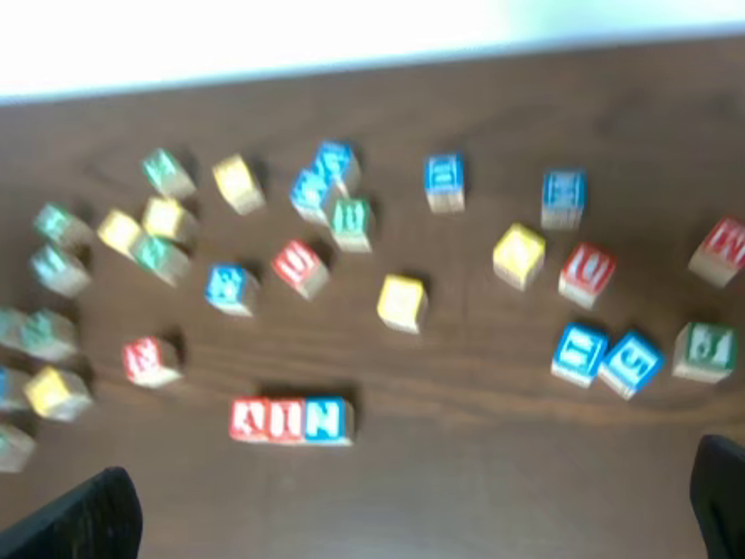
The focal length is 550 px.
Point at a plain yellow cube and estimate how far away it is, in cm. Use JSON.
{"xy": [520, 249], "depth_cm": 41.5}
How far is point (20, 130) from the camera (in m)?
0.62
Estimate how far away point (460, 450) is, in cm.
40.7
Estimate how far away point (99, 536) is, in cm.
7.9
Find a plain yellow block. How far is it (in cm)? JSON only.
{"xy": [121, 229], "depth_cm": 50.1}
